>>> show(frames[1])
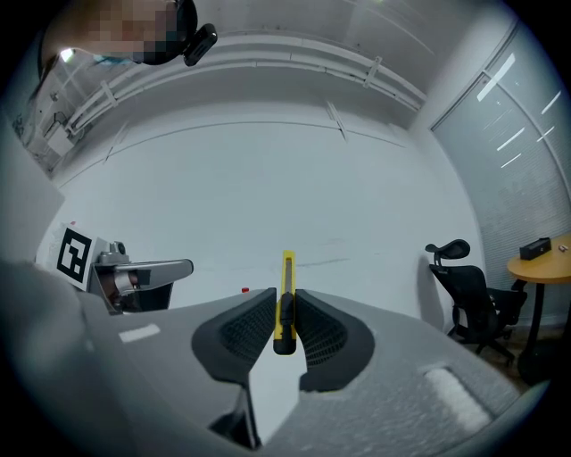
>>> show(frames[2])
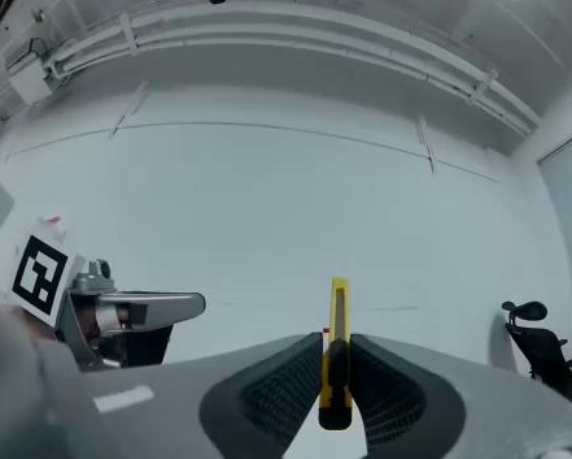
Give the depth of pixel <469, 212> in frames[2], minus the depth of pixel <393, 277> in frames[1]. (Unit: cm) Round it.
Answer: 31
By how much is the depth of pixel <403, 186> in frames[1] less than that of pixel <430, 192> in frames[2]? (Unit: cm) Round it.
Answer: 16
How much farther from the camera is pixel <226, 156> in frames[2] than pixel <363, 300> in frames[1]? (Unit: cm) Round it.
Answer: 53
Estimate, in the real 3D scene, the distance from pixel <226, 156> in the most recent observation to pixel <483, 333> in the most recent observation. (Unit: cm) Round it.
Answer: 189
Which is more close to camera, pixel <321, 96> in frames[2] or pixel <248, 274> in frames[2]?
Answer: pixel <248, 274> in frames[2]
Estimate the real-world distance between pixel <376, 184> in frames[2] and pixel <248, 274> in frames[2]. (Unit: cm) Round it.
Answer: 86
